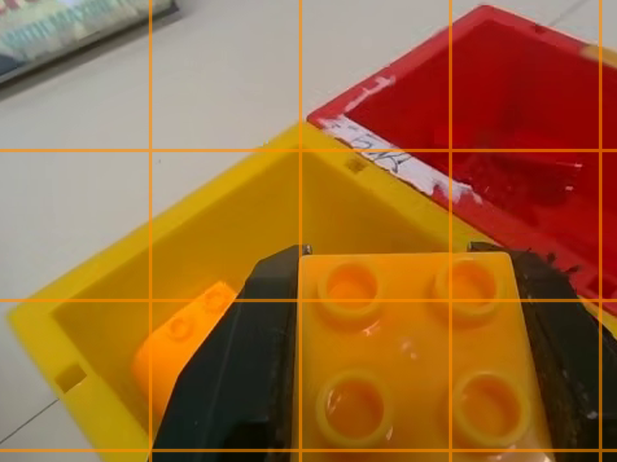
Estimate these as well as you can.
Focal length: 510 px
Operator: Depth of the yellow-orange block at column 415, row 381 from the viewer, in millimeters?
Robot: Approx. 70mm
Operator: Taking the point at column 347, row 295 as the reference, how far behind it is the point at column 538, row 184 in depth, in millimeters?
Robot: Approx. 158mm
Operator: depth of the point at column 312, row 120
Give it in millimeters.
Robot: Approx. 193mm
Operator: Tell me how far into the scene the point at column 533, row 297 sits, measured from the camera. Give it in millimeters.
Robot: Approx. 76mm
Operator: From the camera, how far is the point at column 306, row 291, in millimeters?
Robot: Approx. 80mm
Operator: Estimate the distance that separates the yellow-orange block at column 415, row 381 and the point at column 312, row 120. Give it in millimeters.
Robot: Approx. 139mm
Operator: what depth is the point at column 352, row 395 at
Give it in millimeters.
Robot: Approx. 69mm
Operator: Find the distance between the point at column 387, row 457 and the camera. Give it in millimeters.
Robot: Approx. 64mm
